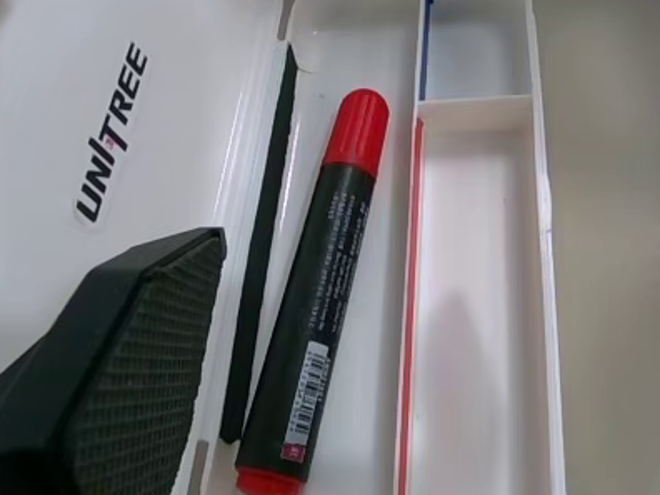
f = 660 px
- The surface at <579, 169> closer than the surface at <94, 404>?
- No.
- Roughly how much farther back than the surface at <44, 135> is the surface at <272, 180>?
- 0.063 m.
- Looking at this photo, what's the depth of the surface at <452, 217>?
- 0.197 m.
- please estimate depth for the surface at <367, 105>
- 0.205 m.
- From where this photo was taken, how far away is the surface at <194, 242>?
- 0.095 m.
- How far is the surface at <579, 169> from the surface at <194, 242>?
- 0.136 m.
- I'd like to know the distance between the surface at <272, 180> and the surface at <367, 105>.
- 0.038 m.
